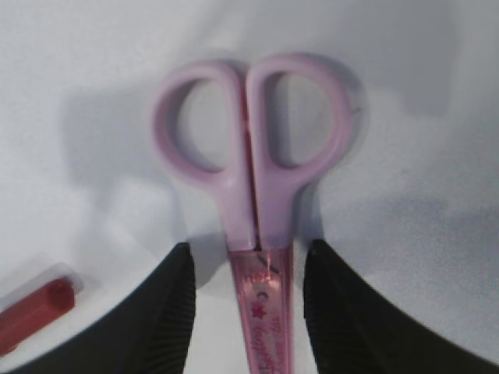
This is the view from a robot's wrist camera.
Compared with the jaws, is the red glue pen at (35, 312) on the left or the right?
Left.

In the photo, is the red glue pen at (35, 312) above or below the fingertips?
Below.

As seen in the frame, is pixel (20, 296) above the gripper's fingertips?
No.

